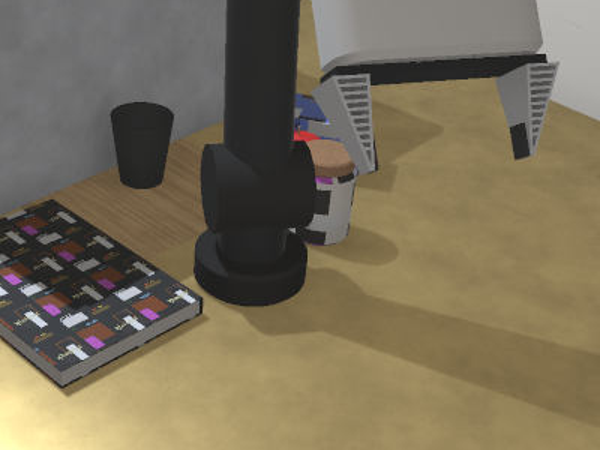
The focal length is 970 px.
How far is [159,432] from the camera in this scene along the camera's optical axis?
764 mm

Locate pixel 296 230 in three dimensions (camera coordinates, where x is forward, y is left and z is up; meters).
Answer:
(1.014, 0.004, -0.005)

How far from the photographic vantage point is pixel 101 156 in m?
1.098

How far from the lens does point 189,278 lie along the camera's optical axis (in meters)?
0.946

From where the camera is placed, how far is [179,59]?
1139 millimetres

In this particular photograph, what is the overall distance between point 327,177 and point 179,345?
23.5cm

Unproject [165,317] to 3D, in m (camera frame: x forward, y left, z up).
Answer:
(0.859, 0.119, -0.081)

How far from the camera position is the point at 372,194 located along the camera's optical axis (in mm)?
1124

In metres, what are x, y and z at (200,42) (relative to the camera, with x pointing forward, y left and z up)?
(1.157, 0.120, 0.218)

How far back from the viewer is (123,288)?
0.888m

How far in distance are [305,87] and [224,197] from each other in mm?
546

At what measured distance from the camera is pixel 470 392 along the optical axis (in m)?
0.842

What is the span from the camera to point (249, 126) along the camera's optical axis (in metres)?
0.852

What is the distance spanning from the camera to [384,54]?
0.477 m
